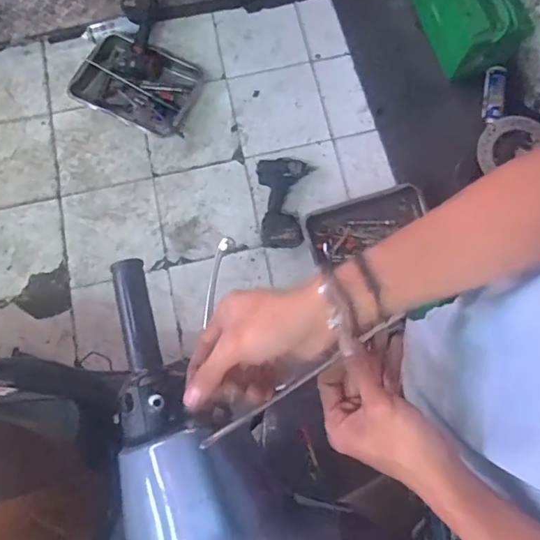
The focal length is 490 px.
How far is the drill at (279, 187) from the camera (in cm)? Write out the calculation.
Edges: (284, 157), (284, 248)
Real span ≈ 28.0 cm
Span in pixels = 248 - 157 = 91 px
Depth = focal length × real span / span in pixels = 490 × 28.0 / 91 = 150.8 cm
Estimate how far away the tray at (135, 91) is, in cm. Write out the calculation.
Edges: (84, 60), (191, 108)
Real span ≈ 39.6 cm
Span in pixels = √((191 - 84)² + (108 - 60)²) = 117 px
Depth = focal length × real span / span in pixels = 490 × 39.6 / 117 = 165.8 cm
